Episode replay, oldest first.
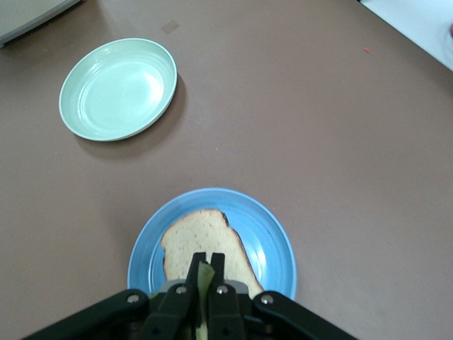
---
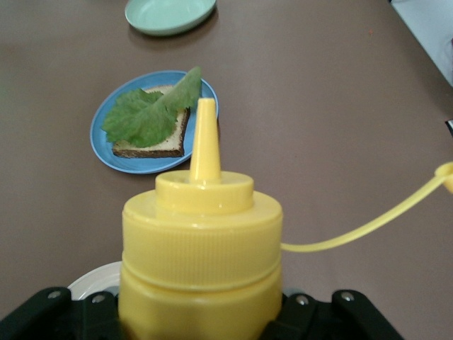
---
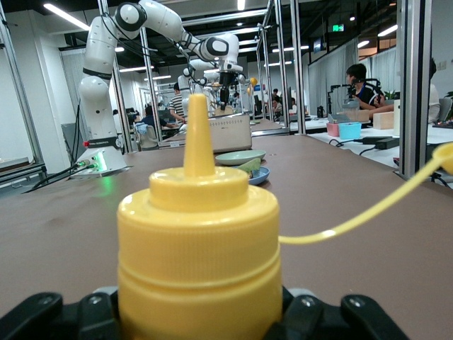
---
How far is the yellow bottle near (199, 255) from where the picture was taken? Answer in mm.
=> The camera is 81 mm from the yellow bottle near (199, 255).
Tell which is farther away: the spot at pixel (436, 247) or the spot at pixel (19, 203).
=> The spot at pixel (19, 203) is deeper.
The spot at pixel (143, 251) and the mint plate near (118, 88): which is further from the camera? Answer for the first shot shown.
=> That would be the mint plate near (118, 88).
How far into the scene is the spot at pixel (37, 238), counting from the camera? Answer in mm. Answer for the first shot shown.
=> The camera is 384 mm from the spot at pixel (37, 238).
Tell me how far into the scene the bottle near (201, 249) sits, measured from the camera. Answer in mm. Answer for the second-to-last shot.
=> Somewhere near 74 mm.
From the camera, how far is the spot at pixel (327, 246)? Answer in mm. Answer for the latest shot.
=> The camera is 370 mm from the spot at pixel (327, 246).
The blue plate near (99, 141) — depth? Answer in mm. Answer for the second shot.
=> It's roughly 414 mm from the lens.
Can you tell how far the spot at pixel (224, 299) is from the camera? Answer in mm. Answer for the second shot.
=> 79 mm, roughly.
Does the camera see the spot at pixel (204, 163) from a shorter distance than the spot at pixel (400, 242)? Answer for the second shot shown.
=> Yes
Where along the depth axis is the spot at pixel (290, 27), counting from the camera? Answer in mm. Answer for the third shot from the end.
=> Roughly 467 mm.
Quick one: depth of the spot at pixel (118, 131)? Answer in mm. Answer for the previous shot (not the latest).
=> Its depth is about 404 mm.
